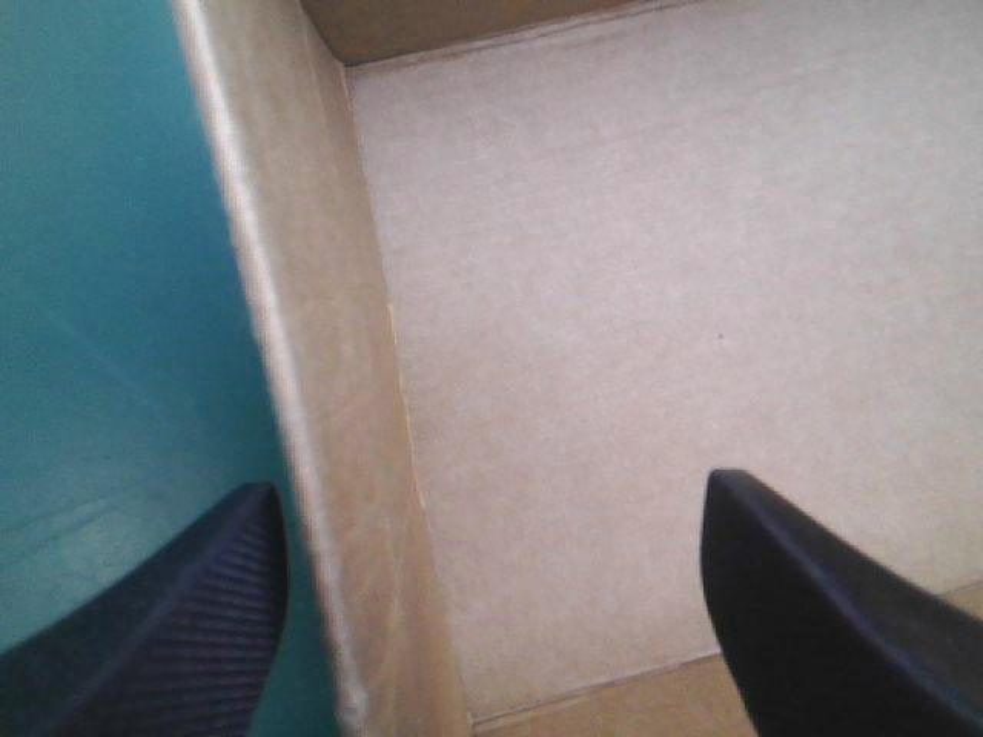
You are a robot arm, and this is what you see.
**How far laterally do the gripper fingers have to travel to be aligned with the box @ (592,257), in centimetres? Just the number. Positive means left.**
-2.7

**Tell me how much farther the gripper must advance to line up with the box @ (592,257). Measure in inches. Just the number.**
3.7

